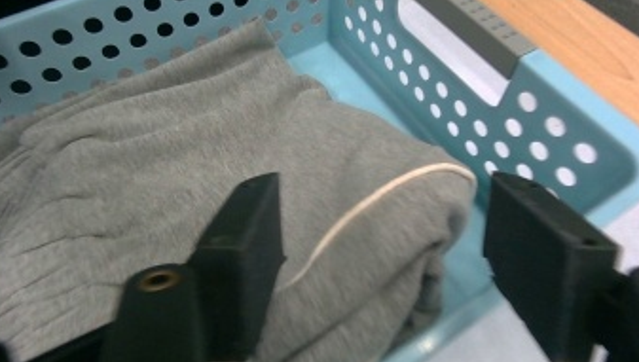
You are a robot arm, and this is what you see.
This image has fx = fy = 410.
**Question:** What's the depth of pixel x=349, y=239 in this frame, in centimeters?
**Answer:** 14.6 cm

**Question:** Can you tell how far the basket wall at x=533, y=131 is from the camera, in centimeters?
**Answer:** 16.1 cm

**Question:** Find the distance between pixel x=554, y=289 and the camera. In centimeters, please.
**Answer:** 7.1 cm

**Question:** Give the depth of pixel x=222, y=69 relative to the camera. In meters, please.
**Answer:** 0.238 m

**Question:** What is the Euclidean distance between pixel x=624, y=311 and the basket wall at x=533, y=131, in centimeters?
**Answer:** 11.4 cm

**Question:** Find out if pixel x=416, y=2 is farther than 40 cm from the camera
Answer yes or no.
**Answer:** no

